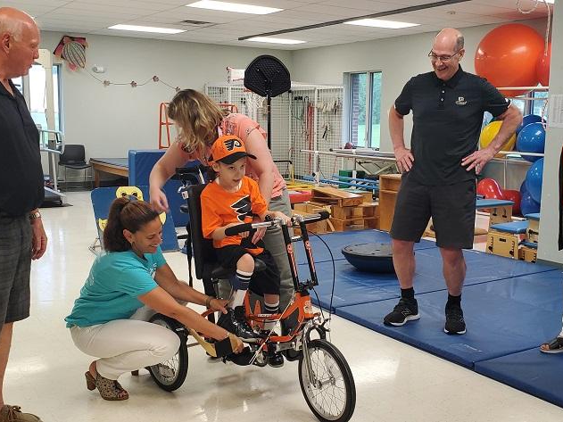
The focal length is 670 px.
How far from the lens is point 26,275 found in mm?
2592

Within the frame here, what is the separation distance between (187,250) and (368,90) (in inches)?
426

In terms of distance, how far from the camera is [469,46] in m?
10.7

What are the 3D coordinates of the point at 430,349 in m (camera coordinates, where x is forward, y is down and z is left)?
(3.58, 0.74, -0.80)

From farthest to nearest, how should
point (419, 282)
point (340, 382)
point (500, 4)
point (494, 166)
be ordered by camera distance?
point (494, 166)
point (500, 4)
point (419, 282)
point (340, 382)

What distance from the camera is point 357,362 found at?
3452mm

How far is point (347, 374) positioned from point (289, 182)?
8.27 metres

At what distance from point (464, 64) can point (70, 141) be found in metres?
7.36

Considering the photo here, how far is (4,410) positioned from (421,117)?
2509 mm

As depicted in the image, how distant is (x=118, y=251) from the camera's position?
9.36 ft

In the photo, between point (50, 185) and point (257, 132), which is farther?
point (50, 185)

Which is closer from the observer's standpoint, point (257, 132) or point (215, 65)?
point (257, 132)

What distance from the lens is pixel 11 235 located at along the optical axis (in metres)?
2.41

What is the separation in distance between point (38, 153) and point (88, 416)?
1125 mm

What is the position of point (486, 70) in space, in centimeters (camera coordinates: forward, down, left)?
(810, -172, -250)

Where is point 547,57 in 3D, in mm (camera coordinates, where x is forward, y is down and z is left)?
(7728, -1795, -3109)

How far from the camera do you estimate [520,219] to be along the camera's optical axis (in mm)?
8508

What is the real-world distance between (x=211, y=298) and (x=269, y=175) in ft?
2.05

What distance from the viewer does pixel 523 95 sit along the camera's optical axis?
28.8 ft

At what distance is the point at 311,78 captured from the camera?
14875 millimetres

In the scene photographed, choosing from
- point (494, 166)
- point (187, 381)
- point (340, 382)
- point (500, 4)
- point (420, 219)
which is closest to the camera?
point (340, 382)

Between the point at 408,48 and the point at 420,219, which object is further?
the point at 408,48

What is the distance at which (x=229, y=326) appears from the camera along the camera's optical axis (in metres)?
3.05
